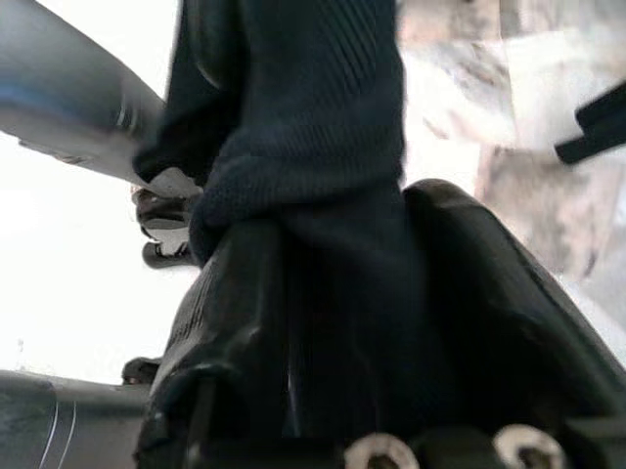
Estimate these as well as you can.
pixel 41,259 camera range:
80.8cm.
pixel 553,101 camera depth:
99.1cm.
pixel 305,178 vs pixel 92,164 closest:
Pixel 305,178.
pixel 273,231 depth (from camera):
6.9cm.
pixel 113,330 range from camera:
76.8cm.
viewer distance to pixel 70,160:
31.2cm.
d(pixel 92,164, pixel 553,101):
106.3cm.
